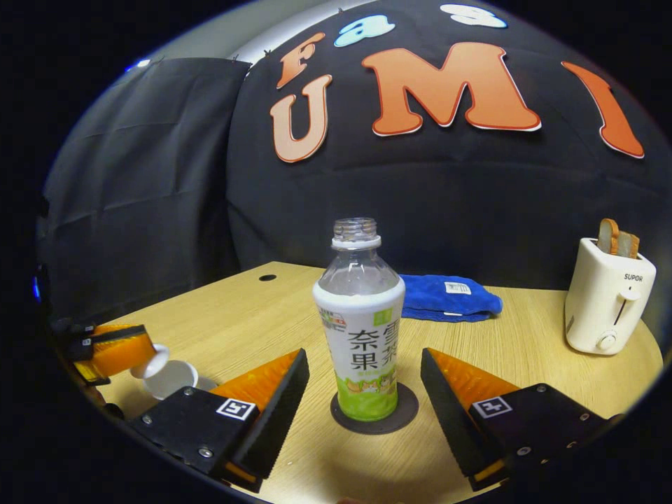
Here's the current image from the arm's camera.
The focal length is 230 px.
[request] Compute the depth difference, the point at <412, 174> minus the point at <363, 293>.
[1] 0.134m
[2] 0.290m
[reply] [2] 0.290m
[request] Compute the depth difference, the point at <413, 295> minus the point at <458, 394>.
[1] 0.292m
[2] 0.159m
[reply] [1] 0.292m
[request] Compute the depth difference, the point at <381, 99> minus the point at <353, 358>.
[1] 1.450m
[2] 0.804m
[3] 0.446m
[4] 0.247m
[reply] [4] 0.247m
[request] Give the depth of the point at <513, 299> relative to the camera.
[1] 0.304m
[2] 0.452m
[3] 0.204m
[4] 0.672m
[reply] [1] 0.304m
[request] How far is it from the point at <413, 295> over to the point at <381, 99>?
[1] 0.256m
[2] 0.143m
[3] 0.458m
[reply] [3] 0.458m
